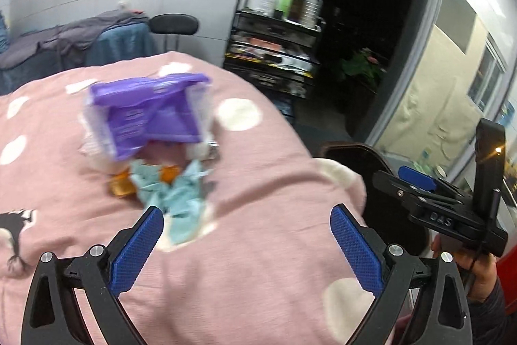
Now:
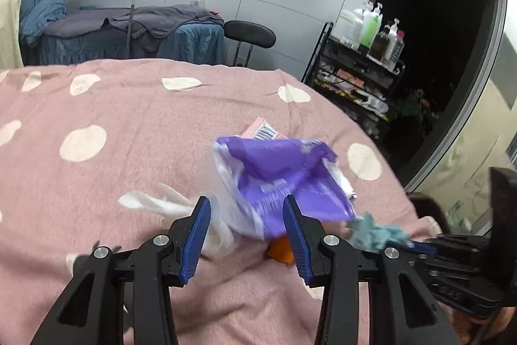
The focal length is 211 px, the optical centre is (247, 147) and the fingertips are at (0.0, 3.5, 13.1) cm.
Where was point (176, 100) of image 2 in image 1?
[73, 100]
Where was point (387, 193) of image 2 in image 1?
[263, 140]
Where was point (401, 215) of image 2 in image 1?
[275, 160]
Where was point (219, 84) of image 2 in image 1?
[108, 78]
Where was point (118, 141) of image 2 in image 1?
[32, 142]
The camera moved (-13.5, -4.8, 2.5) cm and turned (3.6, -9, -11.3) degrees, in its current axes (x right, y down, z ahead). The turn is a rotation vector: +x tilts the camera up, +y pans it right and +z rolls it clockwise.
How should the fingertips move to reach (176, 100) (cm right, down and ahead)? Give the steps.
In image 1: (73, 100)
Lens distortion: too large to triangulate
Estimated depth ≈ 28.9 cm
Right of the camera ≈ -10.3 cm
Down from the camera ≈ -6.9 cm
From the fingertips = (right, down, depth) − fingertips = (-10.3, -6.9, 28.9) − (0.0, 3.5, 13.1) = (-10.3, -10.4, 15.8) cm
Between the fingers? no
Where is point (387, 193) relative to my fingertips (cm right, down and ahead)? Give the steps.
In image 1: (263, 140)
Lens distortion: too large to triangulate
Estimated depth ≈ 24.3 cm
Right of the camera ≈ 19.7 cm
Down from the camera ≈ 6.4 cm
From the fingertips = (right, down, depth) − fingertips = (19.7, 6.4, 24.3) − (0.0, 3.5, 13.1) = (19.7, 2.9, 11.2) cm
Between the fingers? no
